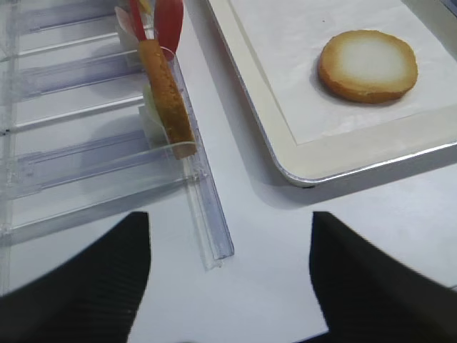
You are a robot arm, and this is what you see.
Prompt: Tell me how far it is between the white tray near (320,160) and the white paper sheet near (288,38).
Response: 16.4 centimetres.

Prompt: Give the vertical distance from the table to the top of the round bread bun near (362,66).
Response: 1.9 centimetres.

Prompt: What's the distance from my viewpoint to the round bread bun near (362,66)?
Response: 35.6 centimetres.

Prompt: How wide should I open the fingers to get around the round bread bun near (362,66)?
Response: 9.7 centimetres.

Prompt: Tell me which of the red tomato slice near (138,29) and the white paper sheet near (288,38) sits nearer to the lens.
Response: The red tomato slice.

